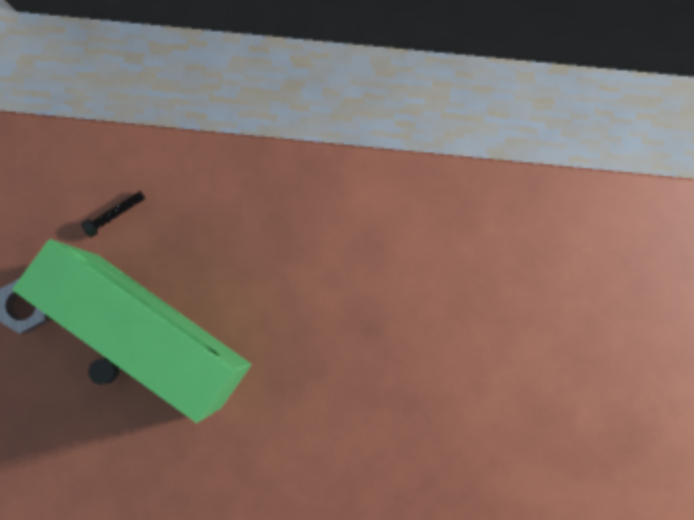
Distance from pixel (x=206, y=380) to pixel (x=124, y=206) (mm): 168
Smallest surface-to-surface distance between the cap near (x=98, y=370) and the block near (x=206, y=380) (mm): 16
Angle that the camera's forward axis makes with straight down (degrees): 4
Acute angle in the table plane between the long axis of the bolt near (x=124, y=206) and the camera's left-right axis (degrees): 33
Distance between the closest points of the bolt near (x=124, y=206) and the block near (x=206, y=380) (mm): 12
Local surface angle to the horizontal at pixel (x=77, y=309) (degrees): 0
